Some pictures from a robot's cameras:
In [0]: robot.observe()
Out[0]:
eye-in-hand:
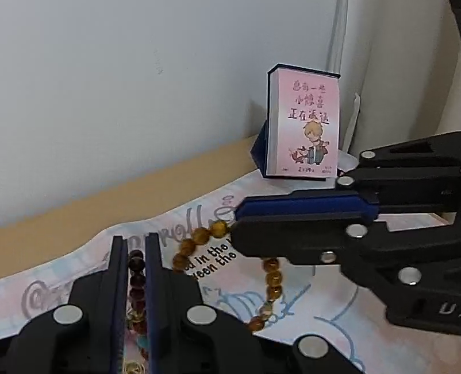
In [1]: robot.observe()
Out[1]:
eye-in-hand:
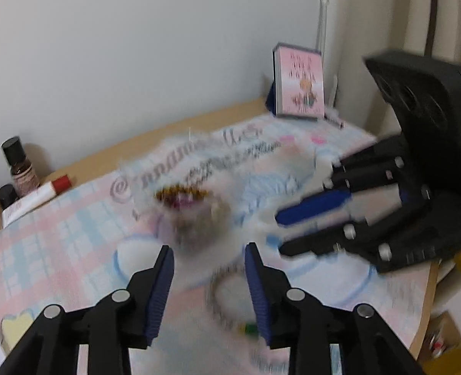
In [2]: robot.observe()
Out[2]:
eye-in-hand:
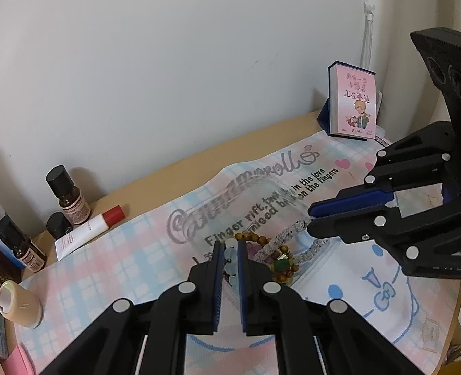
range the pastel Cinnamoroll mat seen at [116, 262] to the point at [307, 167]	30 cm.
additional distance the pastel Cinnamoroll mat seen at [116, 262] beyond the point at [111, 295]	3 cm.
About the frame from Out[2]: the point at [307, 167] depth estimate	32 cm.
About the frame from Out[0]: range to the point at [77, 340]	7 cm.
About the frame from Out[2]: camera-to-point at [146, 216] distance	25 cm.
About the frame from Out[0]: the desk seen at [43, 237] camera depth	33 cm.
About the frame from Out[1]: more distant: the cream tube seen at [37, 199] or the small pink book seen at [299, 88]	The small pink book.
